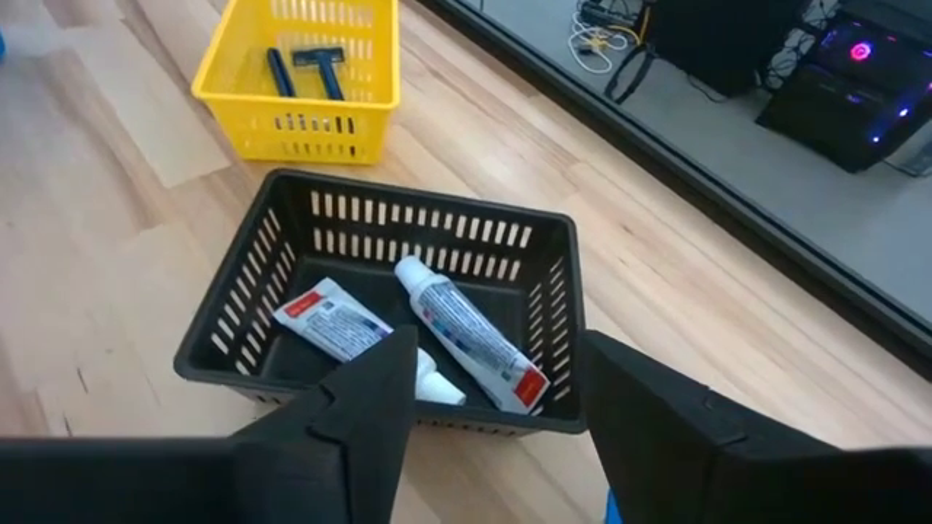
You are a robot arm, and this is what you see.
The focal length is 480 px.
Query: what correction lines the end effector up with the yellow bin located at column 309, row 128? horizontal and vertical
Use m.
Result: Left: 0.103 m, up: 0.032 m.
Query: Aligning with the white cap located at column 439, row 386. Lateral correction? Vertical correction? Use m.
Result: Left: 0.021 m, down: 0.071 m.
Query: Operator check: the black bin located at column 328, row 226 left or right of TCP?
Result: Left.
